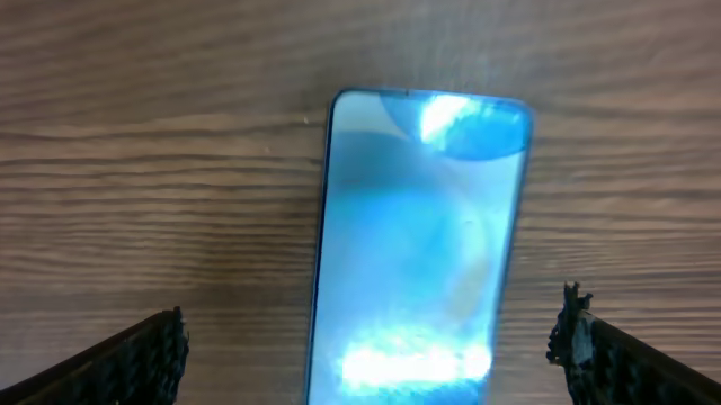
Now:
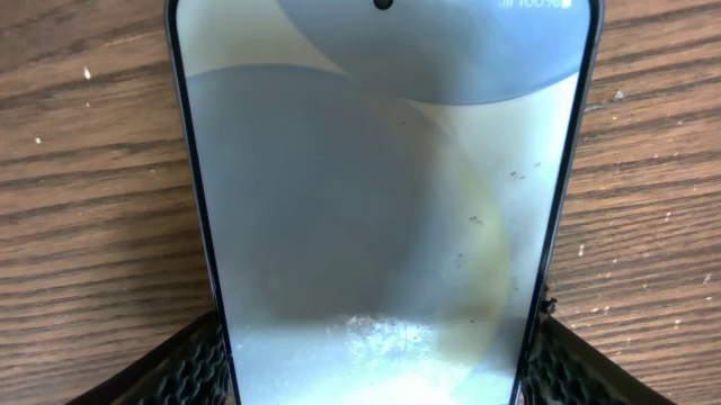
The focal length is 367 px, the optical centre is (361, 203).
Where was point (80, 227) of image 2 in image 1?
[268, 200]
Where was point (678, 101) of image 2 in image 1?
[619, 184]
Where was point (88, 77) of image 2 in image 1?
[306, 120]
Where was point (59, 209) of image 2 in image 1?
[261, 187]
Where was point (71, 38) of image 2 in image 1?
[305, 100]
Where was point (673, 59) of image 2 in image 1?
[615, 160]
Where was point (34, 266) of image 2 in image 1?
[232, 219]
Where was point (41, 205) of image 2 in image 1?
[252, 183]
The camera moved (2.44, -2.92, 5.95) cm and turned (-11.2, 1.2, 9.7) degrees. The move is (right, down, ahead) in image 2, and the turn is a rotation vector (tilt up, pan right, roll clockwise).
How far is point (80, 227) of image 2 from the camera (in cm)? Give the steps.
In image 1: (268, 200)
Lens distortion: small
With the camera's turn undone = (268, 200) rotated by (11.2, -1.2, -9.7) degrees = (253, 144)
Parallax in x = 253 - 80 = 173 px
Pixels from centre = 253 - 361 = -108 px
Depth = (focal length * move right - pixels from centre * move ahead) / parallax = (367 * 2.44 - (-108) * 5.95) / 173 = (895.48 - (-642.6)) / 173 = 1538.08 / 173 = 8.9 cm
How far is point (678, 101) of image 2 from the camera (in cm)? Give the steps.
In image 1: (619, 184)
Lens distortion: small
With the camera's turn undone = (619, 184) rotated by (11.2, -1.2, -9.7) degrees = (605, 67)
Parallax in x = 605 - 678 = -73 px
Pixels from centre = 605 - 361 = 244 px
Depth = (focal length * move right - pixels from centre * move ahead) / parallax = (367 * 2.44 - 244 * 5.95) / (-73) = (895.48 - 1451.8) / (-73) = -556.32 / (-73) = 7.6 cm
